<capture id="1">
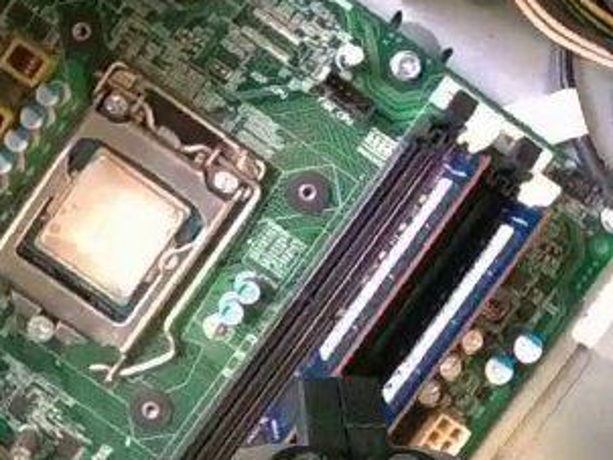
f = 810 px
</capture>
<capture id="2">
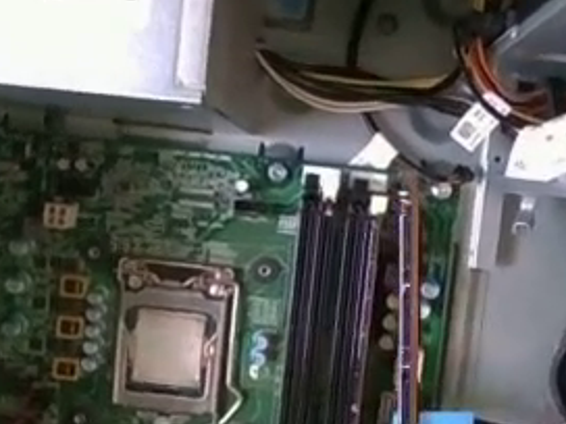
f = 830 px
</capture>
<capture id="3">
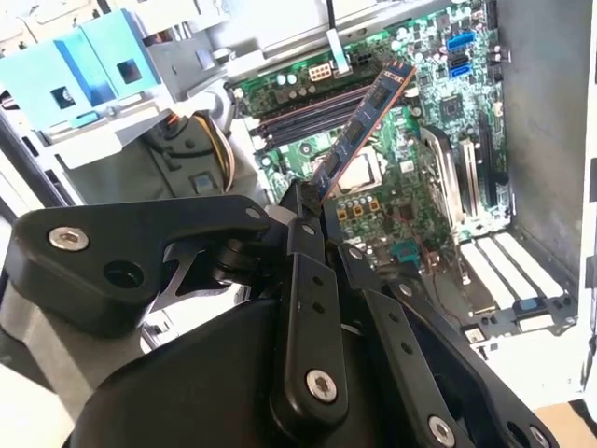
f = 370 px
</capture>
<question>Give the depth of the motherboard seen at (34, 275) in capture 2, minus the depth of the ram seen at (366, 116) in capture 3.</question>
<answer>21.6 centimetres</answer>
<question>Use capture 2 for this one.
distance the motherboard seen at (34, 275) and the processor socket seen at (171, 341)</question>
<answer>6.8 centimetres</answer>
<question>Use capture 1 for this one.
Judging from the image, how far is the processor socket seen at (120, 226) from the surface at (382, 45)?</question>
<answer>8.6 centimetres</answer>
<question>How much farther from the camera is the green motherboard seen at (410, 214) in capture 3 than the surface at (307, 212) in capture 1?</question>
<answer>19.2 centimetres</answer>
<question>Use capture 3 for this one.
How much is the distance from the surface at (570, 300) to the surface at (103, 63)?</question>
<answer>39.8 centimetres</answer>
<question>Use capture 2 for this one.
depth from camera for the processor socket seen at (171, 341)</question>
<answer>36.3 centimetres</answer>
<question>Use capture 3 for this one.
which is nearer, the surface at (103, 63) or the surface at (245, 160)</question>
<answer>the surface at (103, 63)</answer>
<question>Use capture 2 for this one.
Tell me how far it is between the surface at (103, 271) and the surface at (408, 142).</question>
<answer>14.7 centimetres</answer>
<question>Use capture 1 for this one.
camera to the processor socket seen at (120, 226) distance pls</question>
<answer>21.3 centimetres</answer>
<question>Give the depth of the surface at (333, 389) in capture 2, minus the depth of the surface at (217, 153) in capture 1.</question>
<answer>14.4 centimetres</answer>
